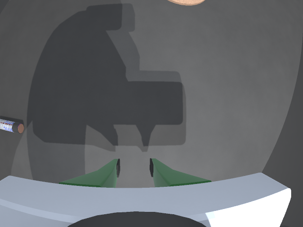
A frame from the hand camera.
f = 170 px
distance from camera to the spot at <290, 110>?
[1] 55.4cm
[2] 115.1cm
[2]
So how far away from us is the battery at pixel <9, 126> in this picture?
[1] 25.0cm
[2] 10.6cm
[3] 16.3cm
[3]
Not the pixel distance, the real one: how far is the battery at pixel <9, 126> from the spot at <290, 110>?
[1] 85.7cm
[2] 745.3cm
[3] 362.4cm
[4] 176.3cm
[4]
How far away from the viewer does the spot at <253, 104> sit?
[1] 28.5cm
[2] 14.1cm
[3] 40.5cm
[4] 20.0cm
[4]
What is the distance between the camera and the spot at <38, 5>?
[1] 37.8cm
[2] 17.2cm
[2]
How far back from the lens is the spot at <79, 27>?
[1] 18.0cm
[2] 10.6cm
[1]
